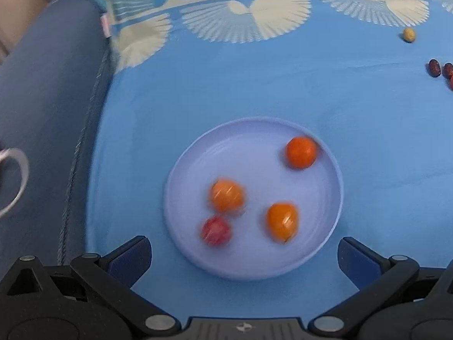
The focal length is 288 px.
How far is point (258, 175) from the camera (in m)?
0.35
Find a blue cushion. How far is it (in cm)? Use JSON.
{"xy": [31, 97], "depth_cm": 30.7}
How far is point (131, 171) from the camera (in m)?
0.38
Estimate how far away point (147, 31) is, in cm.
55.2
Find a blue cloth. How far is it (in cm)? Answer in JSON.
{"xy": [371, 151], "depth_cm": 35.4}
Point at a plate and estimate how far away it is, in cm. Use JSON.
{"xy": [193, 251], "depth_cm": 29.8}
